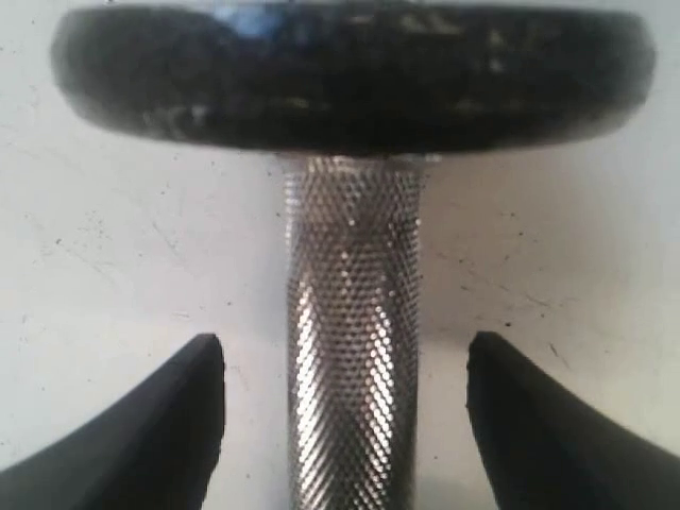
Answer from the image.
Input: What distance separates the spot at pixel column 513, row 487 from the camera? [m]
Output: 0.093 m
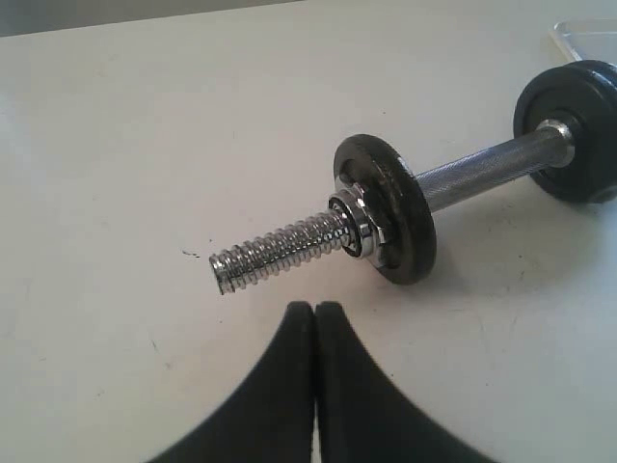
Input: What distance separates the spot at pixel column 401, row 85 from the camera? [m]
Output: 0.451 m
